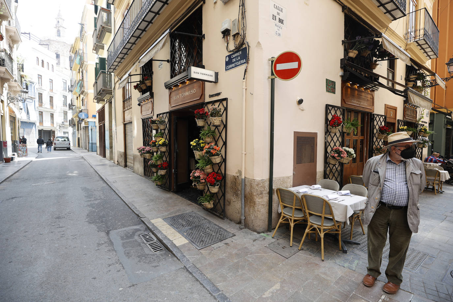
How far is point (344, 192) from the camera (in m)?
4.574
